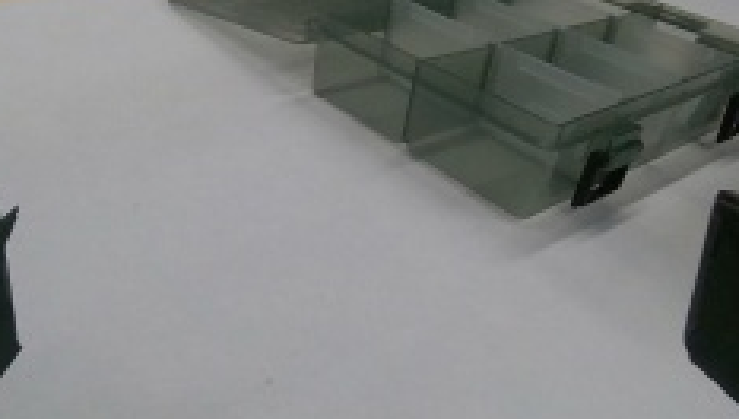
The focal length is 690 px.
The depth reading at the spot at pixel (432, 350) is 8.1 inches.
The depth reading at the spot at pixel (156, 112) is 11.6 inches.
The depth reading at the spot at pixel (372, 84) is 11.8 inches.
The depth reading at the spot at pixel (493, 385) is 7.9 inches.
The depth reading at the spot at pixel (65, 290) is 7.7 inches.
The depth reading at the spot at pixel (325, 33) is 12.2 inches.
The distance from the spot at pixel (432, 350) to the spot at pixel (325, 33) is 6.4 inches.
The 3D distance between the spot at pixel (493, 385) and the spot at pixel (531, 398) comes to 0.4 inches.
